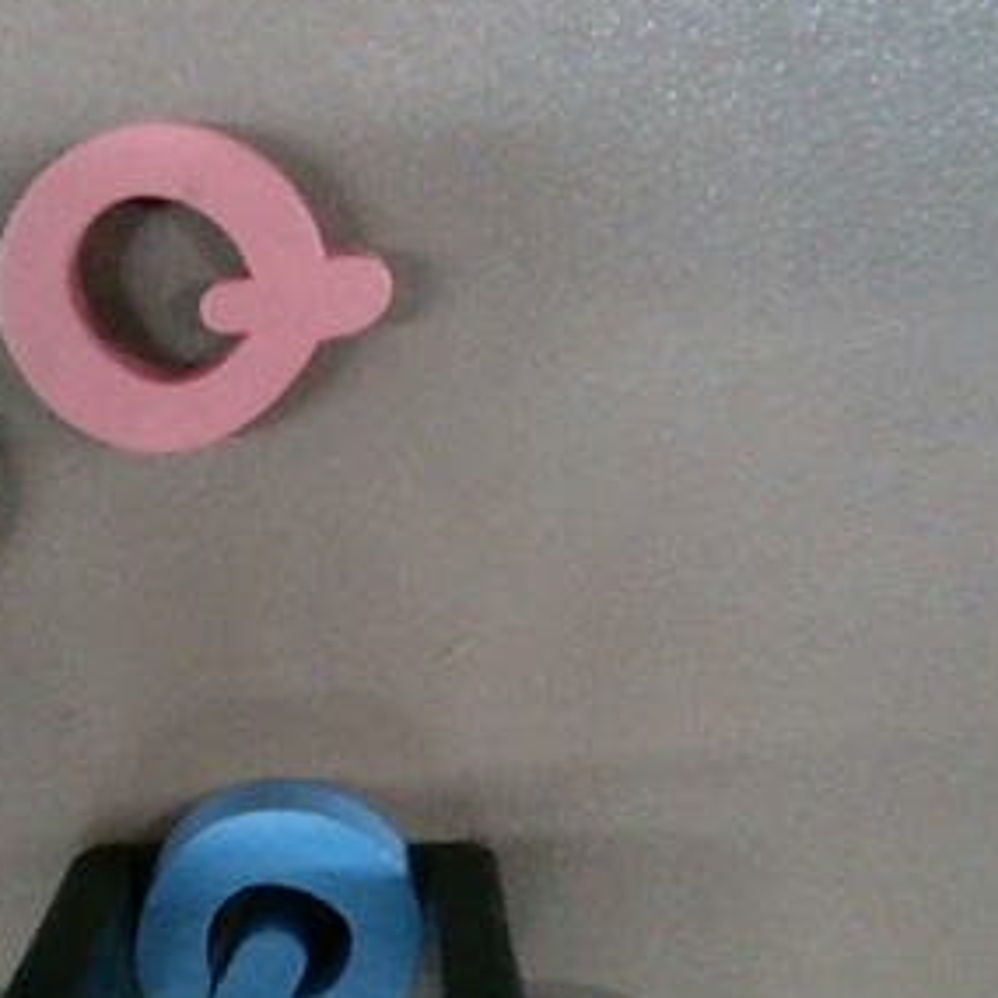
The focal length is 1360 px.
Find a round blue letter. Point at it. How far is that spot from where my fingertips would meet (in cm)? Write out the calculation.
Where the fingertips would meet: at (286, 922), depth ≈ 16.4 cm
Round blue letter: at (271, 922), depth ≈ 14.8 cm
Forward = object depth - fingertip depth = 14.8 - 16.4 = -1.6 cm
Right of the fingertips ≈ -0.1 cm
Down from the fingertips ≈ -0.6 cm
Total distance = √(forward² + right² + down²) = √((-1.6)² + (-0.1)² + (-0.6)²) = 1.7 cm
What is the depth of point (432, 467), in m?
0.146
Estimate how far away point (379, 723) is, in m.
0.152
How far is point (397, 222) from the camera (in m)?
0.141
